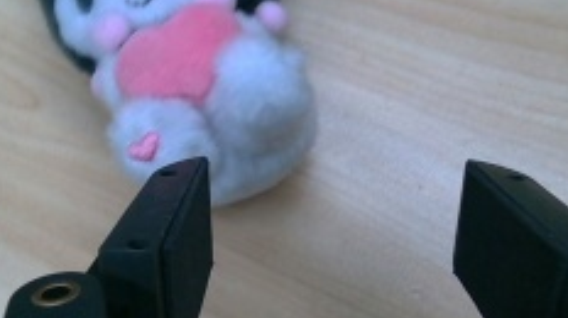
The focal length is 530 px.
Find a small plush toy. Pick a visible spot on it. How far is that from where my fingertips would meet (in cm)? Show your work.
Where the fingertips would meet: pixel (332, 211), depth ~ 11.2 cm
Small plush toy: pixel (172, 45), depth ~ 12.1 cm
Forward = object depth - fingertip depth = 12.1 - 11.2 = 0.9 cm
Right of the fingertips ~ -3.6 cm
Down from the fingertips ~ -3.7 cm
Distance = sqrt(forward**2 + right**2 + down**2) = sqrt(0.9**2 + (-3.6)**2 + (-3.7)**2) = 5.2 cm
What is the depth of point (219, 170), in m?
0.13
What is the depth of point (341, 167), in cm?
16.5
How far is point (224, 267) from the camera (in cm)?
15.6
